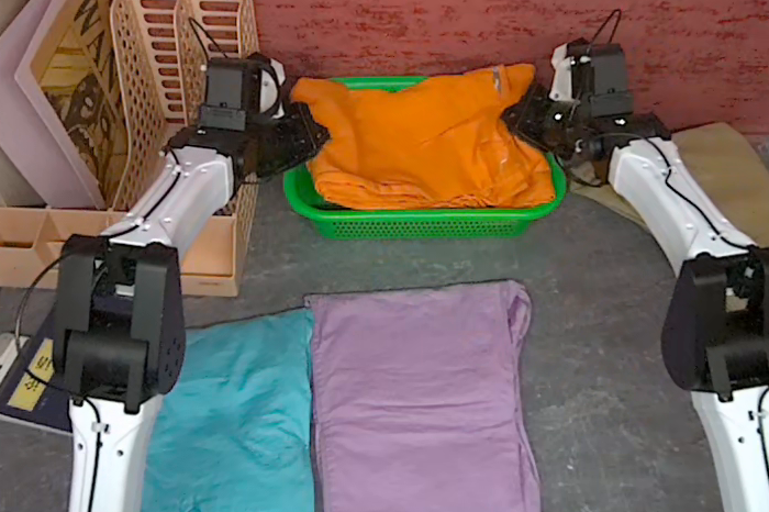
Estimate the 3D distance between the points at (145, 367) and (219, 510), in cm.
27.9
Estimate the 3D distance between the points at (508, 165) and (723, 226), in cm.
37.4
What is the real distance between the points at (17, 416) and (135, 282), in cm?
41.5
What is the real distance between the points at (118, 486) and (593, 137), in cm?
57.3
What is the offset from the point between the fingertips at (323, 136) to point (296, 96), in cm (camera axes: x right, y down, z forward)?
-4.1, -6.1, 4.2
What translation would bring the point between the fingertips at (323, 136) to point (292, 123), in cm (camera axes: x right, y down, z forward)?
-3.0, -0.7, -10.1
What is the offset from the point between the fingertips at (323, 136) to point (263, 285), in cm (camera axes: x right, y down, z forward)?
-8.1, 19.9, -0.4
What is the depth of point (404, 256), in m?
1.09
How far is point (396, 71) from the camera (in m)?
1.18
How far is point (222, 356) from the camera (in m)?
0.96
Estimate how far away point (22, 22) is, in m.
0.94
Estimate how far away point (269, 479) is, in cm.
86.5
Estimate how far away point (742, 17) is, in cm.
110.7
